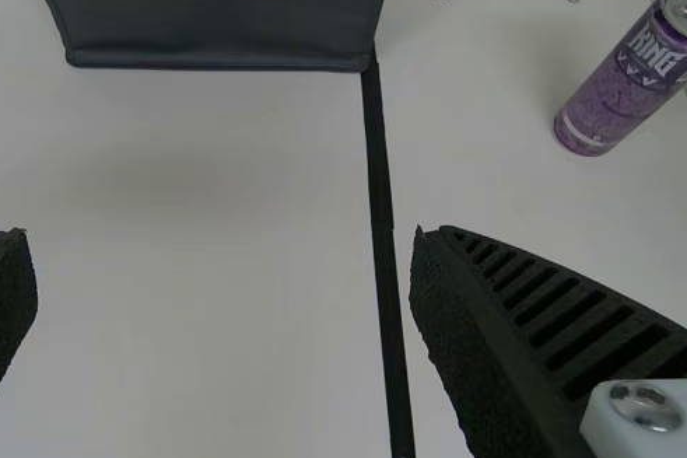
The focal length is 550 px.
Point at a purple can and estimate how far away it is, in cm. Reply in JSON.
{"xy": [633, 73], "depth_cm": 40.8}
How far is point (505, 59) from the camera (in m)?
0.552
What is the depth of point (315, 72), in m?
0.540
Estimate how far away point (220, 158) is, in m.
0.496
